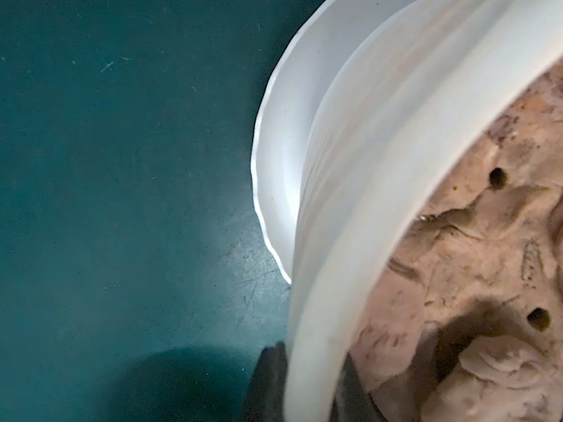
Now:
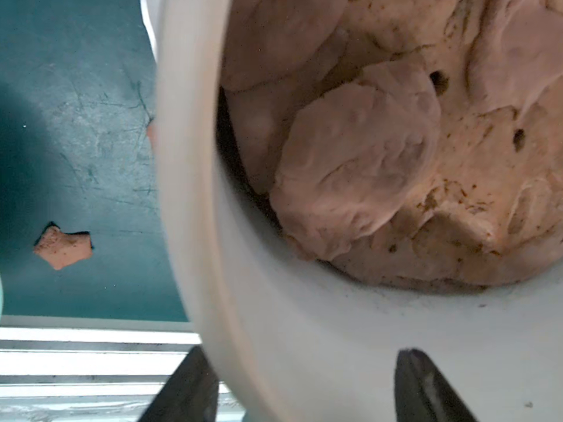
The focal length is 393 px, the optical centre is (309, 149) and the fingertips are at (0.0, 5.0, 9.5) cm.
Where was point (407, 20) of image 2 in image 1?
[482, 292]
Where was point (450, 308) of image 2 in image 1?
out of view
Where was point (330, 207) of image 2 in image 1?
out of view
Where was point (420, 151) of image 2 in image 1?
[545, 405]
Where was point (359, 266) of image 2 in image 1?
out of view
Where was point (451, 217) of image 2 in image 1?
out of view
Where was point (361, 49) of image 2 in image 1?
[453, 328]
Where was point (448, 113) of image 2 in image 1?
[561, 342]
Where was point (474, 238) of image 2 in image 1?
out of view
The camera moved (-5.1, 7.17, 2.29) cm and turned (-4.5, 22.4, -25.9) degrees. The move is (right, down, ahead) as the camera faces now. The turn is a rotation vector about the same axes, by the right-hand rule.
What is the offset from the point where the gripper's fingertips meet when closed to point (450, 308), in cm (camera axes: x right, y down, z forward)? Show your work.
Same point in image 1: out of view, so can't triangulate
Depth by eye: about 15.6 cm
Right of the camera: about 5.6 cm
Down from the camera: about 5.9 cm
Offset = (right, down, depth) - fingertips = (5.6, 5.9, 15.6) - (0.0, 5.0, 9.5) = (5.6, 0.9, 6.1) cm
Between the fingers? no
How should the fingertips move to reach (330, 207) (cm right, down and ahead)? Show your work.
Same point in image 1: out of view, so can't triangulate
Depth by eye: about 11.5 cm
Right of the camera = (x - centre x) * depth / focal length = (330 - 309) * 11.5 / 393 = 0.6 cm
Down from the camera = (y - centre y) * depth / focal length = (207 - 149) * 11.5 / 393 = 1.7 cm
Offset = (right, down, depth) - fingertips = (0.6, 1.7, 11.5) - (0.0, 5.0, 9.5) = (0.6, -3.3, 2.0) cm
Between the fingers? no
